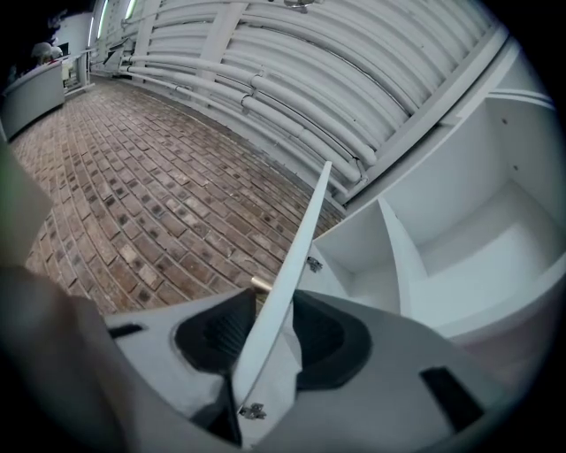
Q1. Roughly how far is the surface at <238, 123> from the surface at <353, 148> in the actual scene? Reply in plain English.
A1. Looks like 892mm.

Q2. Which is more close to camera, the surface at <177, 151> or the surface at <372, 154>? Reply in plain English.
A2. The closer one is the surface at <177, 151>.

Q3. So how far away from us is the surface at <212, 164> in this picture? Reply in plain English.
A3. It's about 643mm away.

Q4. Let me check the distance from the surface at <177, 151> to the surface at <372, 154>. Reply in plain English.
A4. Looks like 1145mm.

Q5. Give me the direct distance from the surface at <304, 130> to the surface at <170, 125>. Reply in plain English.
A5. About 922mm apart.

